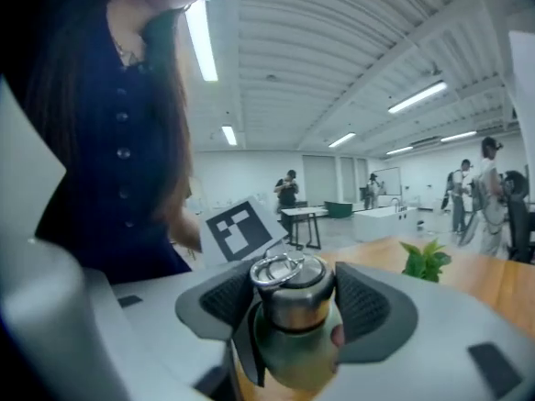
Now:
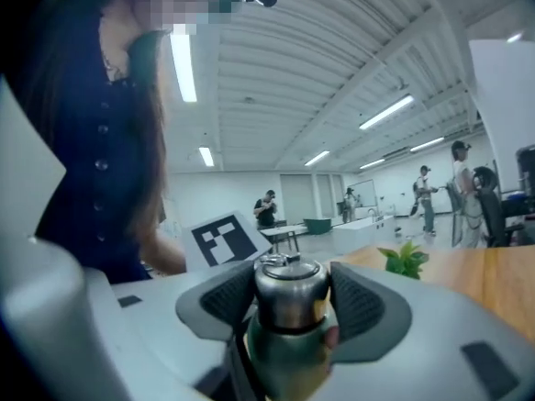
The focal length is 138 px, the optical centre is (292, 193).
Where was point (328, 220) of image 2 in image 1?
[350, 205]
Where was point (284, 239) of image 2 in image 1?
[305, 220]
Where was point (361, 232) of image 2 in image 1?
[382, 221]
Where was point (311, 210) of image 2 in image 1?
[333, 193]
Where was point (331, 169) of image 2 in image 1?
[356, 152]
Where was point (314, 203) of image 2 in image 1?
[336, 186]
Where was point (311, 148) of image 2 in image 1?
[336, 129]
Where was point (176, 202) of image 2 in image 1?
[201, 180]
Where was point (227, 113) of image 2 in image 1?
[249, 92]
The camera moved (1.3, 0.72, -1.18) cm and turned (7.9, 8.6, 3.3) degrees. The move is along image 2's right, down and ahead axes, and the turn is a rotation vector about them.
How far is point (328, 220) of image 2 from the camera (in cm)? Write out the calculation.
Match in image 1: (350, 205)
Lens distortion: small
Corrected for the turn = (350, 205) rotated by (-7.9, -8.6, -3.3) degrees = (329, 221)
Shift in x = 329 − 328 = 1 px, too small to triangulate
Depth by eye ≈ 547.0 cm
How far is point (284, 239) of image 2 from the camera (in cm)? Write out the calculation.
Match in image 1: (305, 220)
Lens distortion: small
Corrected for the turn = (305, 220) rotated by (-7.9, -8.6, -3.3) degrees = (286, 240)
Shift in x = 286 − 284 = 2 px, too small to triangulate
Depth by eye ≈ 496.7 cm
